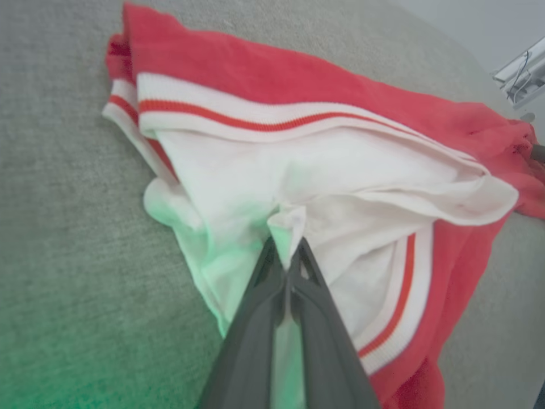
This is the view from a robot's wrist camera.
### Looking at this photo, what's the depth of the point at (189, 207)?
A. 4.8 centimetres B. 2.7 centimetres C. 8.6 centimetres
C.

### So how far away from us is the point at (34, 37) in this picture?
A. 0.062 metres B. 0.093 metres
B.

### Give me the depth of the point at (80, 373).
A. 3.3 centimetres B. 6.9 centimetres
B.

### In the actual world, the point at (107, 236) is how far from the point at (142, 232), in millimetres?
9 millimetres

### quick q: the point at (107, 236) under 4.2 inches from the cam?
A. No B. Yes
B.

